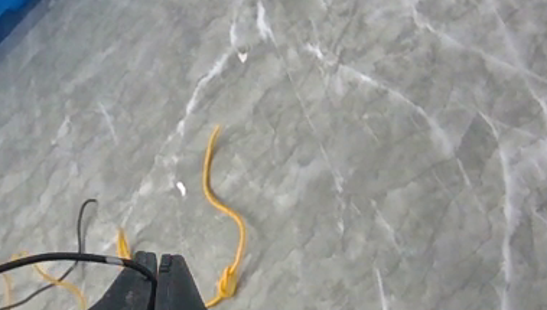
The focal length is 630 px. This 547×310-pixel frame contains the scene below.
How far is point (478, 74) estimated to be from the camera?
0.278m

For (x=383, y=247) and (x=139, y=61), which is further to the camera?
(x=139, y=61)

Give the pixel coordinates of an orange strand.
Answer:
[241, 242]

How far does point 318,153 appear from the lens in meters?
0.288

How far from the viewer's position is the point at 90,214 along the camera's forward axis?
12.37 inches

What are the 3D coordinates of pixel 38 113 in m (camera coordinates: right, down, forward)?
(-0.135, -0.024, 0.345)

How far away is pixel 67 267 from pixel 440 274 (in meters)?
0.179

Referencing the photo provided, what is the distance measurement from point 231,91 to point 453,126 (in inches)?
4.08

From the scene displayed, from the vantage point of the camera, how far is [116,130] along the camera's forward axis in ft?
1.068

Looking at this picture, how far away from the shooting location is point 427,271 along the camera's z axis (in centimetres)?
25.9

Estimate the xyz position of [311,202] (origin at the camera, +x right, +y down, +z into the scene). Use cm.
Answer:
(1.6, 2.1, 28.2)

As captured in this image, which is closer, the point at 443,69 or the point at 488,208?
the point at 488,208

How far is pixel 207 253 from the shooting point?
28.9 cm

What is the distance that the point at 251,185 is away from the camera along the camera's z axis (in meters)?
0.293

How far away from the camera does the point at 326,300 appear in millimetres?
267

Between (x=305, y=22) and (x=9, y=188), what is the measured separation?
184 mm

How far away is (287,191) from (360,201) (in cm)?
3.2

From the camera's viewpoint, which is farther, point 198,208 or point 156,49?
point 156,49
